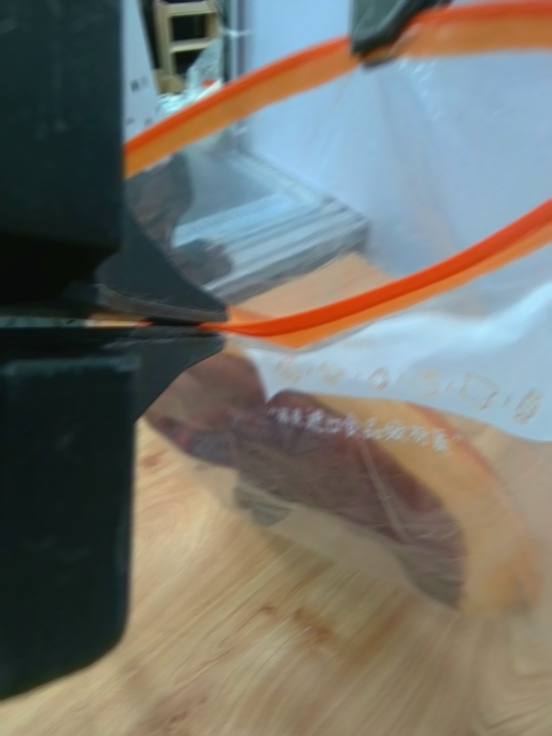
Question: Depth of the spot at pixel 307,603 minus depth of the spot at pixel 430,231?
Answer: -266 mm

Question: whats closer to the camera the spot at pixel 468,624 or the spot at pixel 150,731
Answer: The spot at pixel 150,731

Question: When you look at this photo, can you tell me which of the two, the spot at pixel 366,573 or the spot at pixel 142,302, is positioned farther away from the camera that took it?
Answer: The spot at pixel 366,573

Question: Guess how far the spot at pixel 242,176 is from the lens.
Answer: 738 mm

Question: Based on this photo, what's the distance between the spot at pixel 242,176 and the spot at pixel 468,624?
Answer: 638 mm

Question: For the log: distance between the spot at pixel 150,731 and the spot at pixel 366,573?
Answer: 155 mm

